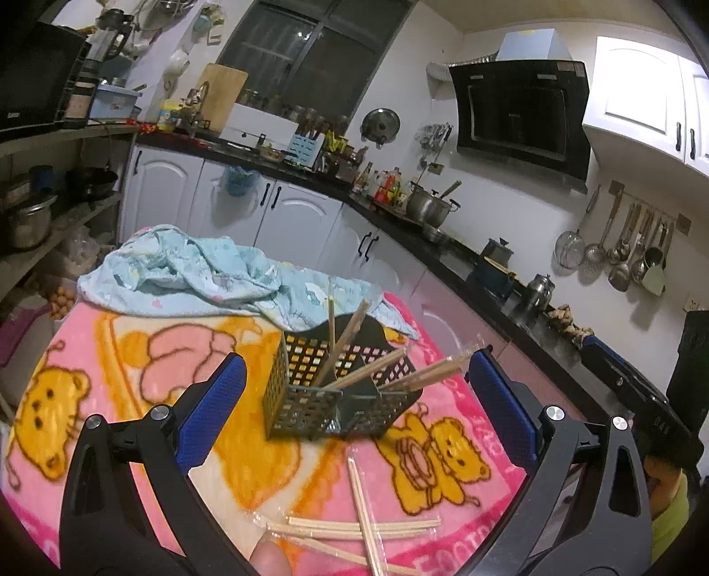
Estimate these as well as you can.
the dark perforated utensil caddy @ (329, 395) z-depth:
0.27 m
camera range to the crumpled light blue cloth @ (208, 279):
0.47 m
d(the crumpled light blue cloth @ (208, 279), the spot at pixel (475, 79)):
1.56 m
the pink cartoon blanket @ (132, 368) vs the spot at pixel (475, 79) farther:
the spot at pixel (475, 79)
